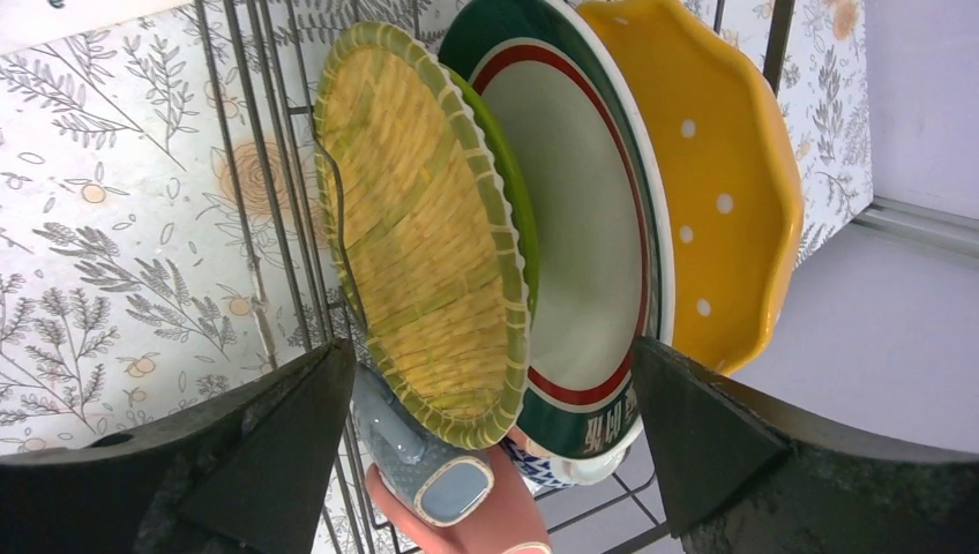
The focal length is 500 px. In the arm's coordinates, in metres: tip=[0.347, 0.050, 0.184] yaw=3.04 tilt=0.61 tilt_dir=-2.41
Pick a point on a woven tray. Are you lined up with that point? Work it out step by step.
Woven tray: pixel (430, 233)
Where the gripper would land if it went straight down: (398, 237)
Offset right in the picture ≈ 0.007 m
Offset up in the picture ≈ 0.009 m
Picture right, in the arm's axes = (cos(yaw), sin(yaw)) = (cos(3.04), sin(3.04)) = (-0.995, 0.101)
Picture up, in the arm's axes = (-sin(yaw), cos(yaw)) = (-0.101, -0.995)
Move = offset right · picture right + offset up · picture up = 0.007 · (-0.995, 0.101) + 0.009 · (-0.101, -0.995) = (-0.008, -0.008) m
Goal = tip + move = (0.347, 0.050) + (-0.008, -0.008) = (0.339, 0.042) m
Distance to move = √((-0.008)² + (-0.008)²) = 0.011 m
Lined up (within 0.02 m)? 0.011 < 0.02, so yes
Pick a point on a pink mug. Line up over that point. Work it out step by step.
Pink mug: pixel (501, 530)
Where the gripper would land if it went straight down: (398, 237)
Offset right in the picture ≈ 0.035 m
Offset up in the picture ≈ -0.176 m
Picture right, in the arm's axes = (cos(yaw), sin(yaw)) = (cos(3.04), sin(3.04)) = (-0.995, 0.101)
Picture up, in the arm's axes = (-sin(yaw), cos(yaw)) = (-0.101, -0.995)
Move = offset right · picture right + offset up · picture up = 0.035 · (-0.995, 0.101) + (-0.176) · (-0.101, -0.995) = (-0.017, 0.179) m
Goal = tip + move = (0.347, 0.050) + (-0.017, 0.179) = (0.330, 0.229) m
Distance to move = √((-0.017)² + 0.179²) = 0.180 m
Lined up before the move (within 0.02 m)? 0.180 ≥ 0.02, so no
